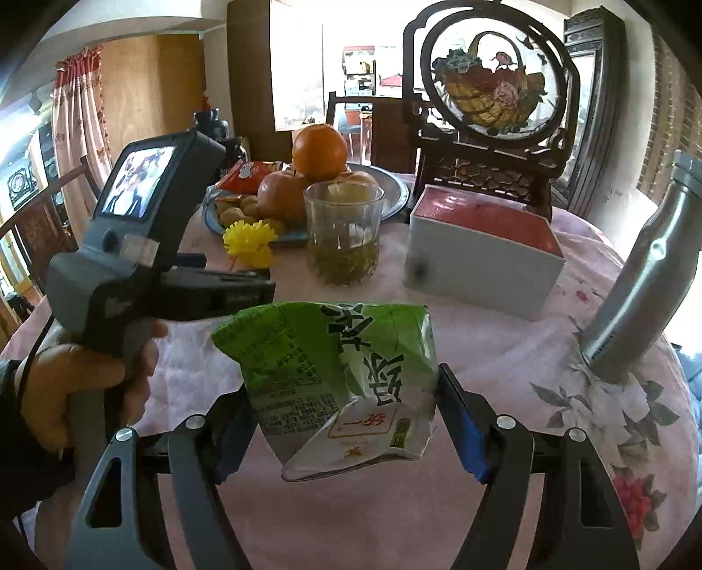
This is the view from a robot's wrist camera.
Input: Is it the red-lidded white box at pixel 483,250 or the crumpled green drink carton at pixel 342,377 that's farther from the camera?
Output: the red-lidded white box
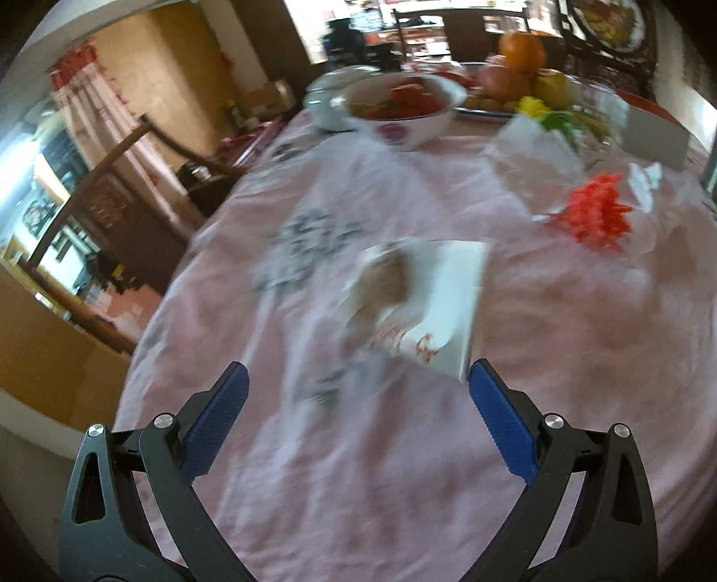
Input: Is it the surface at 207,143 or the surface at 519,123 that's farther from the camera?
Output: the surface at 207,143
